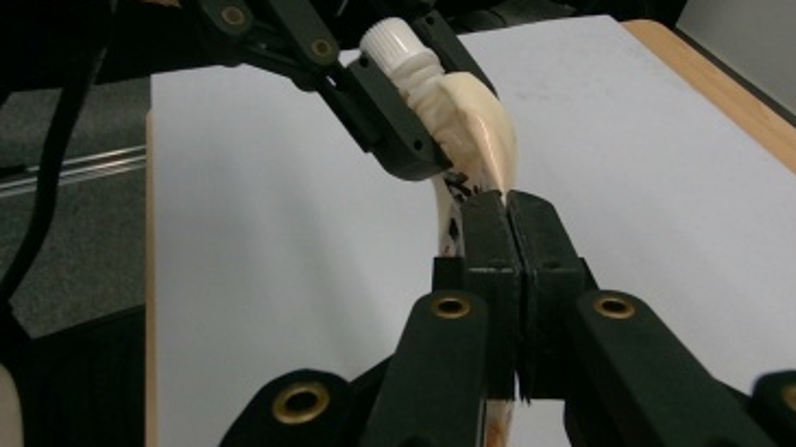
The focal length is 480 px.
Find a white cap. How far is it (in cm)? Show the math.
Location: (389, 42)
Edge pixels: (381, 66), (413, 33)
Apparent size = √((413 − 381)² + (66 − 33)²) = 46 px
Actual size ≈ 1.4 cm
Depth = focal length × actual size ÷ apparent size = 480 × 1.4 ÷ 46 = 14.6 cm
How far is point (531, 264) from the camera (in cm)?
7.9
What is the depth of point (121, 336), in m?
0.369
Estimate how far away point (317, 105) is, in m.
0.422
